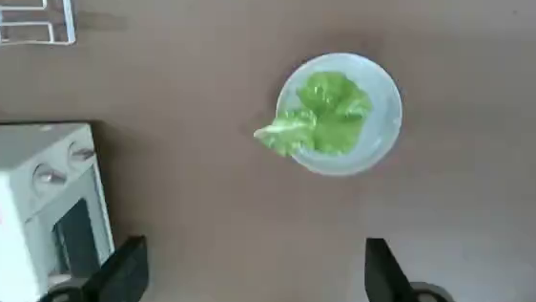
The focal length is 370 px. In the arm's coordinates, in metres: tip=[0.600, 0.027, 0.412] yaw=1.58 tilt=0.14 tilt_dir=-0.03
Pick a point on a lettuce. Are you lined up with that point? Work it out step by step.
Lettuce: at (325, 116)
Spot straight below the gripper: (278, 83)
Gap right in the picture ≈ 0.069 m
Gap up in the picture ≈ -0.046 m
Picture right, in the arm's axes = (cos(yaw), sin(yaw)) = (cos(1.58), sin(1.58)) = (-0.009, 1.000)
Picture up, in the arm's axes = (-sin(yaw), cos(yaw)) = (-1.000, -0.009)
Move = gap right × picture right + gap up × picture up = 0.069 × (-0.009, 1.000) + (-0.046) × (-1.000, -0.009) = (0.045, 0.069) m
Goal = tip + move = (0.600, 0.027) + (0.045, 0.069) = (0.645, 0.096) m
Length of the move = √(0.045² + 0.069²) = 0.082 m
Lined up (within 0.02 m)? 0.082 ≥ 0.02, so no
